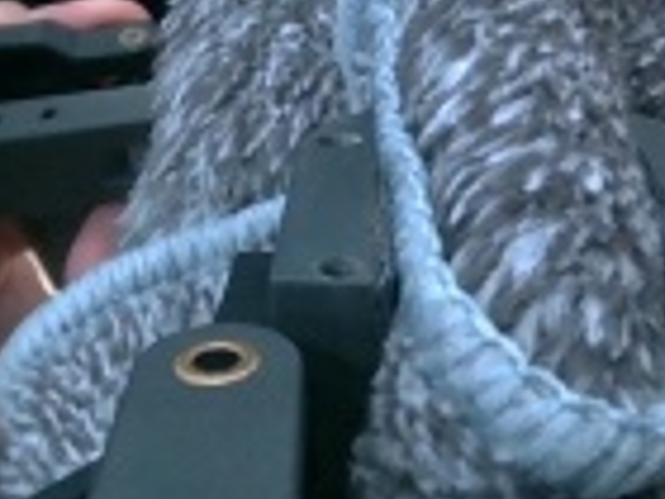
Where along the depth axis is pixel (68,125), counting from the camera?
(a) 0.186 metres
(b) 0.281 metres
(a) 0.186 metres
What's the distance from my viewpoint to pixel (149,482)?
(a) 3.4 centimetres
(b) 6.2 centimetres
(b) 6.2 centimetres
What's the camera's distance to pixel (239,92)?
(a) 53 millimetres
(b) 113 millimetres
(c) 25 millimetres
(b) 113 millimetres
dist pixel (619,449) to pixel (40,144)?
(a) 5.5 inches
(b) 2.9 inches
(a) 5.5 inches
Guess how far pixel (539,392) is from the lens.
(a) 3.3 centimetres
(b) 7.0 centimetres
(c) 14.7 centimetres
(b) 7.0 centimetres
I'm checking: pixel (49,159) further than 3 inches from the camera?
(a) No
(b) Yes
(b) Yes
